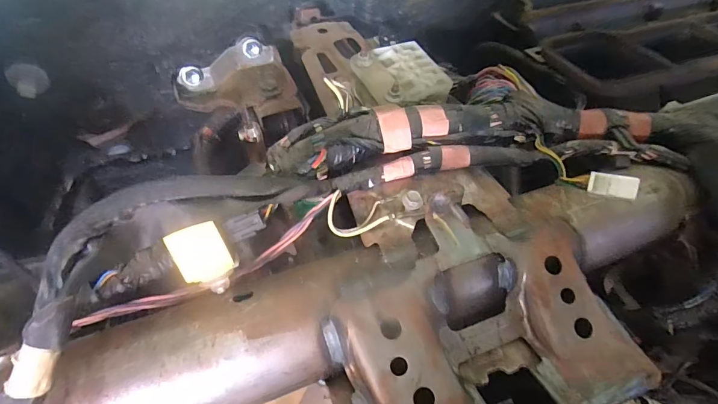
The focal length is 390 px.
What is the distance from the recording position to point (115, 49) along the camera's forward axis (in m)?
0.317

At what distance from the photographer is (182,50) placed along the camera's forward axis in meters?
0.339

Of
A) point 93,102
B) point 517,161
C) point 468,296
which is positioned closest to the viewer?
point 468,296

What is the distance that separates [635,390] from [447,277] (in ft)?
0.382

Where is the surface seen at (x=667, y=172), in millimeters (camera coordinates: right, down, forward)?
(235, -22, 295)

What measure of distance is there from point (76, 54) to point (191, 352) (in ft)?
0.868

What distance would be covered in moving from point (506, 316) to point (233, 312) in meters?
0.168

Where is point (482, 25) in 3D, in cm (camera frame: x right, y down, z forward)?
(14.8, -21.1, 46.6)

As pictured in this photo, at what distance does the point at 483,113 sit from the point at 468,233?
9.1 cm

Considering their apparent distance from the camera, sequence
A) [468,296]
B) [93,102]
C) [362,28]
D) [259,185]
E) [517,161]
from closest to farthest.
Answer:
[259,185] < [468,296] < [517,161] < [93,102] < [362,28]

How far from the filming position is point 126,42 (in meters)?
0.316

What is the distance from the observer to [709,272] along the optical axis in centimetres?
29.8

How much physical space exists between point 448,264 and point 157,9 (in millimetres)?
294

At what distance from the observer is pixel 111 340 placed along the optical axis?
0.205 m

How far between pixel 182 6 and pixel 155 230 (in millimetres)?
220

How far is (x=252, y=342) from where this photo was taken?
0.682 ft

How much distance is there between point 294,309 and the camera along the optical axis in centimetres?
21.9

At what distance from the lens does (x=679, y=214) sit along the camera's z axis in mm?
289

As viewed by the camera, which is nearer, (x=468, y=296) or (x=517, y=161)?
(x=468, y=296)

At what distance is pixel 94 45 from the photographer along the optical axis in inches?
12.23

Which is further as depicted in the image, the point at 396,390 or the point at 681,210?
the point at 681,210

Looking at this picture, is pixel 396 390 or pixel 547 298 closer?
pixel 396 390

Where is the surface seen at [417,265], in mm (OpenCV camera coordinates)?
(35, 38, 234)
